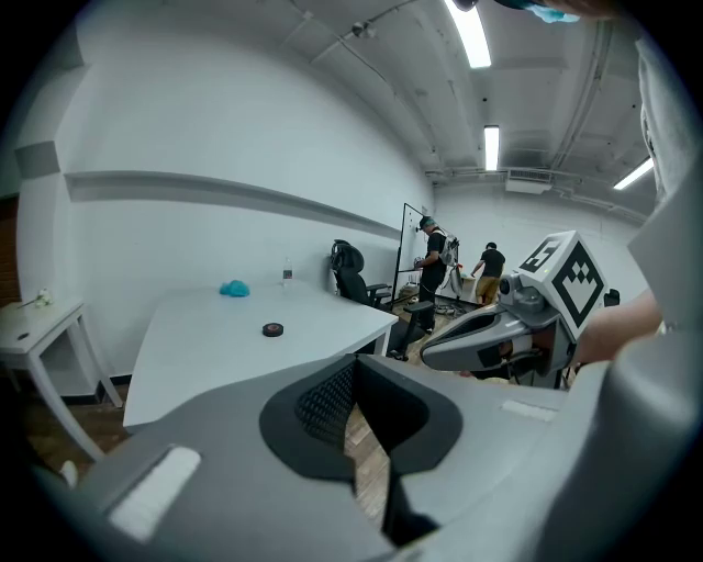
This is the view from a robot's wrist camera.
How far back from the lens is the spot at pixel x=254, y=188? Use a full sentence.
The z-distance from the camera to the spot at pixel x=254, y=188 is 1.05 metres.
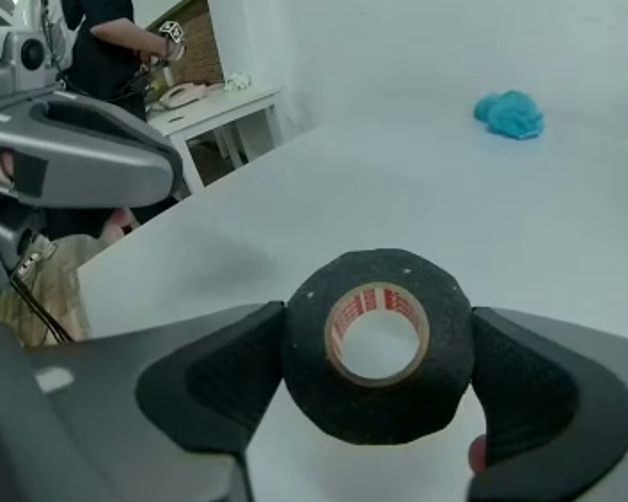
How far back from the lens is the spot at pixel x=272, y=110? Use a full sentence.
The z-distance from the camera to the spot at pixel x=272, y=110 is 1.17 metres.
